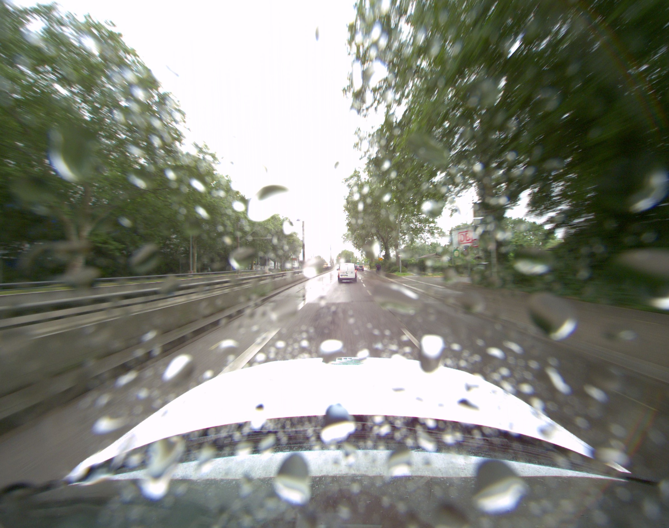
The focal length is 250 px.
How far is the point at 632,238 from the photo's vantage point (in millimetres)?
7718

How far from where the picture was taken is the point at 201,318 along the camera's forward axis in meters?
6.69

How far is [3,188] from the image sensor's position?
23.1 metres

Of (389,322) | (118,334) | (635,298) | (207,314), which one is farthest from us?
(635,298)

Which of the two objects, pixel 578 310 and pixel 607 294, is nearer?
pixel 578 310

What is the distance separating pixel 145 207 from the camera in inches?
1585

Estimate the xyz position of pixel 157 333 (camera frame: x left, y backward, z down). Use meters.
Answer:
(3.70, -5.09, 1.42)

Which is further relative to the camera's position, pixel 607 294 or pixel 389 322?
pixel 607 294

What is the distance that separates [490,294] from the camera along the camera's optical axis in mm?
11349

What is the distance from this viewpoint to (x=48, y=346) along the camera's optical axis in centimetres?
322

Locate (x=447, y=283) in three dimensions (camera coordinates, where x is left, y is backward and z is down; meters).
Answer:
(-7.99, -18.50, 1.52)

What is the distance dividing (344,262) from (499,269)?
11.7 m

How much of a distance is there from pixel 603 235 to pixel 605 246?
22.3 inches

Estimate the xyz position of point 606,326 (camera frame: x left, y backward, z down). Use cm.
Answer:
(-592, -553, 138)

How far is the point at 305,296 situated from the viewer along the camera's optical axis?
12.0 meters

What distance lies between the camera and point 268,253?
257 feet

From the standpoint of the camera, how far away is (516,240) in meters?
40.1

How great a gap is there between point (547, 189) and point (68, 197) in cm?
3799

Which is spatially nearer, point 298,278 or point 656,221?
point 656,221

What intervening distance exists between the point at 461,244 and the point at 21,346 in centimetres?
3441

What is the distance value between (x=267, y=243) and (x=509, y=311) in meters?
66.6

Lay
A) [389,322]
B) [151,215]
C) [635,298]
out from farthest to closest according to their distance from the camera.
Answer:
[151,215], [635,298], [389,322]

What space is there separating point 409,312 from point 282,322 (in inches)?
154
